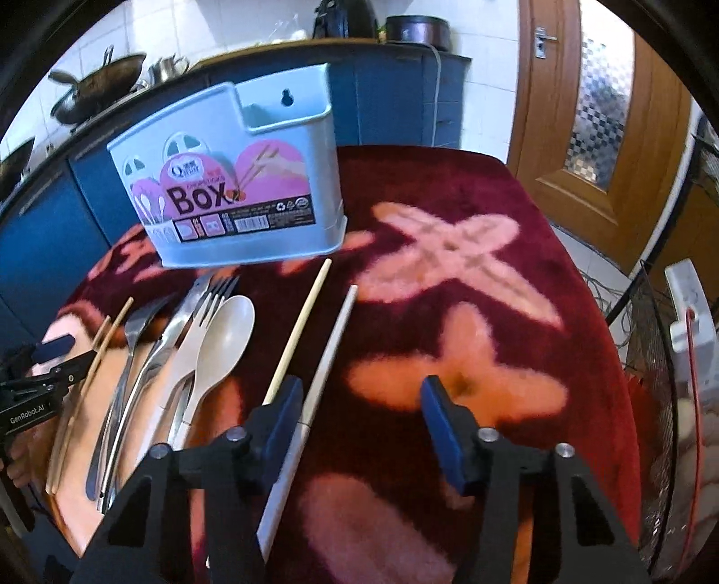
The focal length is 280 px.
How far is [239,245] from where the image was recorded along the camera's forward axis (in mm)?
197

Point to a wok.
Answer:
[99,85]

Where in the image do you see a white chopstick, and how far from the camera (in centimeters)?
(330, 354), 13.6 centimeters

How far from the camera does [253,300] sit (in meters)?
0.170

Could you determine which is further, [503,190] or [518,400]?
[503,190]

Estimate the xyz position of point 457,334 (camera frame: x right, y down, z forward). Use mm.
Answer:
(52, 12, 141)

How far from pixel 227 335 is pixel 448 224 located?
18.9 cm

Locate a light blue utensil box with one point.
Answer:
[229, 179]

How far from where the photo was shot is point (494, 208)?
238mm

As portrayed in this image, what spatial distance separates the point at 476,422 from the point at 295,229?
0.168 m

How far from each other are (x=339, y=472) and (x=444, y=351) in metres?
0.077

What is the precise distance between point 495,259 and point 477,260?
0.016 m

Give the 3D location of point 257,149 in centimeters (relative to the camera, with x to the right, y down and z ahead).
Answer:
(-6.4, -10.0, 14.0)

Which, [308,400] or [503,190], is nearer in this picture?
[308,400]

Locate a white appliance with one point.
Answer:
(697,332)

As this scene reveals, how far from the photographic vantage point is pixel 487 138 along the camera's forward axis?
3.712 ft

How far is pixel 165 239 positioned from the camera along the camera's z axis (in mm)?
196

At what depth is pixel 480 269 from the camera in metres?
0.180

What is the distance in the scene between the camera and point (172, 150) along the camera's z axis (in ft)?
0.430

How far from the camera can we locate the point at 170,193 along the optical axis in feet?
0.513

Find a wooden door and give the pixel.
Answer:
[597,112]
